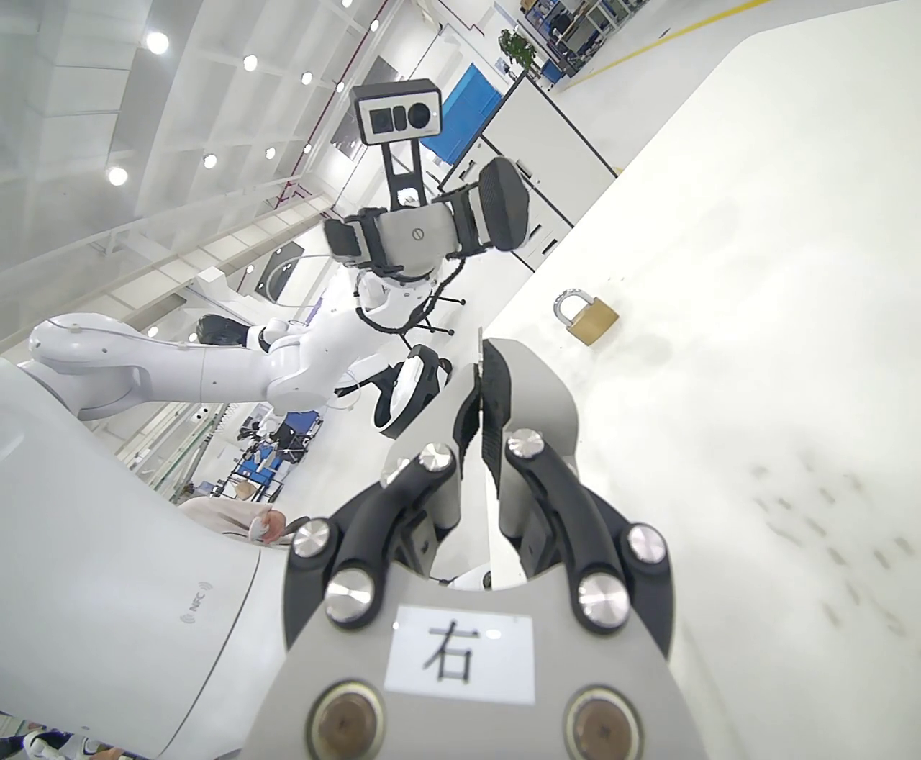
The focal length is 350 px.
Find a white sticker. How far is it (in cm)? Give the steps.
Position in the image: (442, 653)
Edges: (390, 647), (534, 661)
Apparent span = √((534 − 390)² + (661 − 647)²) = 145 px
Real span ≈ 2.2 cm
Distance from the camera = focal length × real span ÷ apparent span = 350 × 2.2 ÷ 145 = 5.3 cm
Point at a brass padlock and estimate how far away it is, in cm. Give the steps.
Position in the image: (596, 315)
Edges: (567, 329), (597, 299)
Apparent span = √((597 − 567)² + (329 − 299)²) = 42 px
Real span ≈ 4.1 cm
Distance from the camera = focal length × real span ÷ apparent span = 350 × 4.1 ÷ 42 = 34.2 cm
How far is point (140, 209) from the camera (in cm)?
343.9
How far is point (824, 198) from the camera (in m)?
0.220
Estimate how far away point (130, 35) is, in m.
2.270
